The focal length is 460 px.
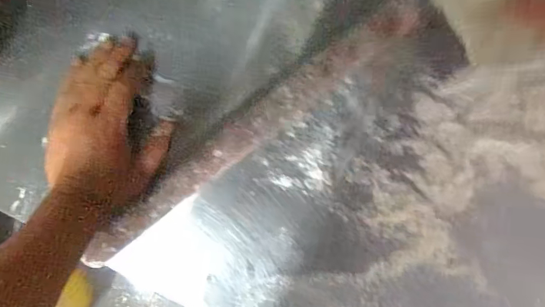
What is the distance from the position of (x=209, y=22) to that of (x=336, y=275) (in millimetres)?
282

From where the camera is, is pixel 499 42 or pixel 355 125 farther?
pixel 355 125

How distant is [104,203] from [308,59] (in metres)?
0.240

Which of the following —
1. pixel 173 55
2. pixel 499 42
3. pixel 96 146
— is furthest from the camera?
pixel 173 55

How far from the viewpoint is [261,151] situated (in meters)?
0.454

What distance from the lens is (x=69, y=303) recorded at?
123.1 centimetres

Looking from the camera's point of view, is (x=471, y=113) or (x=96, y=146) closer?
(x=96, y=146)

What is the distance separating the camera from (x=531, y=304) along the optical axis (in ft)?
1.577

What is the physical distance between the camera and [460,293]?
0.476 m

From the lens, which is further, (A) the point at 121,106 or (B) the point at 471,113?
(B) the point at 471,113

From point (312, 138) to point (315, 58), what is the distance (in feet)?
0.255

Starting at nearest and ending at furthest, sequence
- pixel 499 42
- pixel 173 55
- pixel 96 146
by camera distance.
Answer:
1. pixel 499 42
2. pixel 96 146
3. pixel 173 55

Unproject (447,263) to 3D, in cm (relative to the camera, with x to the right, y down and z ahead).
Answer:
(16.6, 10.8, 47.3)

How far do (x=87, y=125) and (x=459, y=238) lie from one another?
0.373 metres

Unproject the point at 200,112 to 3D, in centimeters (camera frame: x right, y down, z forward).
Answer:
(-7.3, -4.0, 45.6)

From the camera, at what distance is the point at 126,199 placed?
42.7 centimetres

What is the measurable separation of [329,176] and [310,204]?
3.3 cm

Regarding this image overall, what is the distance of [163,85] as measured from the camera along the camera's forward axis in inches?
17.76

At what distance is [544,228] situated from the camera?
1.565ft

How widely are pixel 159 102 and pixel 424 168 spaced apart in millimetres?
264

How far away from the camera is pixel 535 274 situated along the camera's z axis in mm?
480

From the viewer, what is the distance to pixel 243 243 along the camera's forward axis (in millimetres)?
458

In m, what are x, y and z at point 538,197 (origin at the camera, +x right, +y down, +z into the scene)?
(0.246, 0.043, 0.475)
